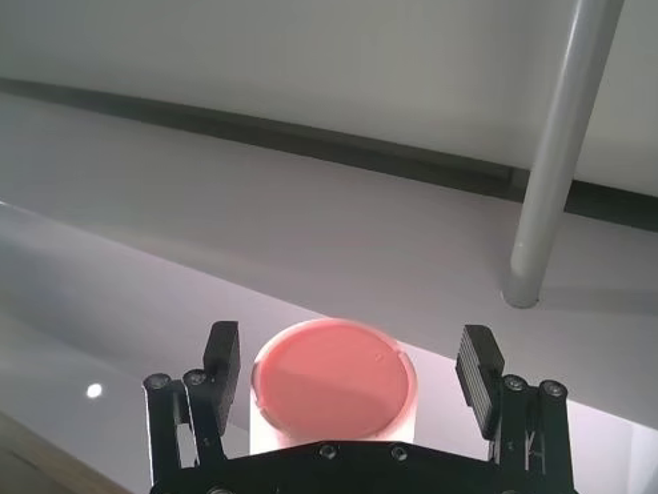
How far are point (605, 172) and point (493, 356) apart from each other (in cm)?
77.7

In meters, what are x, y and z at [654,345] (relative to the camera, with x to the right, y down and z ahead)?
(0.418, 0.127, 0.675)

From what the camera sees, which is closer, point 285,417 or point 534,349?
point 285,417

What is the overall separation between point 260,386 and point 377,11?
77.2 cm

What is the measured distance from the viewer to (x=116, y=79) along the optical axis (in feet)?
3.933

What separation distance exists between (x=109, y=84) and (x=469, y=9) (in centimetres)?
85.0

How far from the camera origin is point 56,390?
137.4 centimetres

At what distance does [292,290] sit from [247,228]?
0.596ft

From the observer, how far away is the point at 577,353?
26.43 inches

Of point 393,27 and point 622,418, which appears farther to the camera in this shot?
point 393,27

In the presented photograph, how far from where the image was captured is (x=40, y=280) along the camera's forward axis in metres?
1.210

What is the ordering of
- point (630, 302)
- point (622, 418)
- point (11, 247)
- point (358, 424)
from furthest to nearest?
point (11, 247), point (630, 302), point (622, 418), point (358, 424)

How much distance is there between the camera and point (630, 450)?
624mm

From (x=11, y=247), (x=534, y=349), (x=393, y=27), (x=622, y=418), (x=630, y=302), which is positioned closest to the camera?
(x=622, y=418)

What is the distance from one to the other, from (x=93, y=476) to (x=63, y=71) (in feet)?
3.237

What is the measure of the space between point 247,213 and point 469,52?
0.446 meters

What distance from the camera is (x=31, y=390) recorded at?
54.66 inches

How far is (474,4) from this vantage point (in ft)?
2.432

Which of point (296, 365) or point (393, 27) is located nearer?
point (296, 365)

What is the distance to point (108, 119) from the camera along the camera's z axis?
1270 mm

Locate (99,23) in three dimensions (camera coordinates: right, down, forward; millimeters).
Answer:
(-485, -471, 1110)

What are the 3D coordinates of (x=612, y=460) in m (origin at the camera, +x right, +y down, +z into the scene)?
(0.355, 0.268, 0.651)

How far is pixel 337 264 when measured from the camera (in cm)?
82.9
